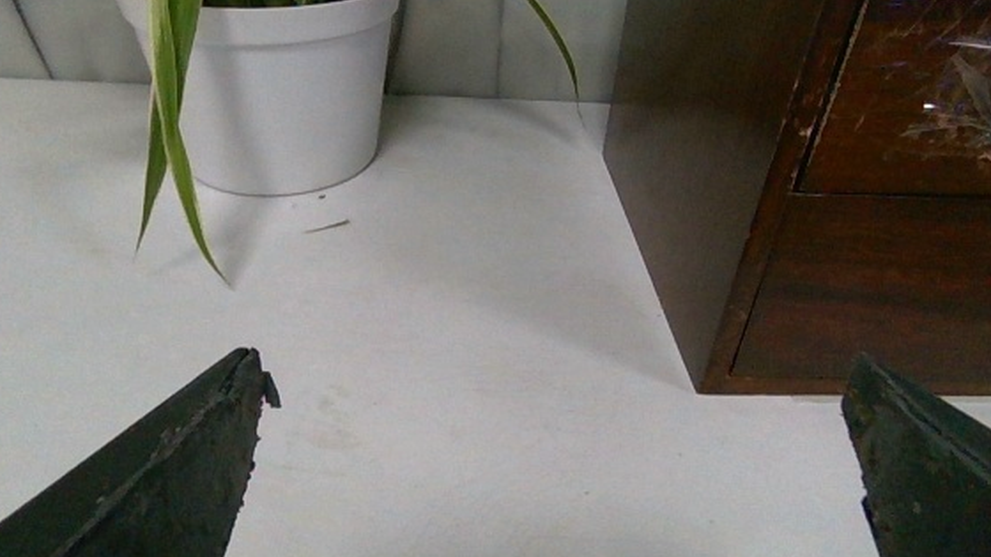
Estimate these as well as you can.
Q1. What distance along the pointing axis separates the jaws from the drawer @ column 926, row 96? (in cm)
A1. 16 centimetres.

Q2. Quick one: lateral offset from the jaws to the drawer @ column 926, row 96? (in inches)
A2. Right 6 inches.

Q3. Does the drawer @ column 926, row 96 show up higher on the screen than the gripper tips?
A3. Yes.

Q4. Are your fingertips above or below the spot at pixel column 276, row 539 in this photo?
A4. Above.

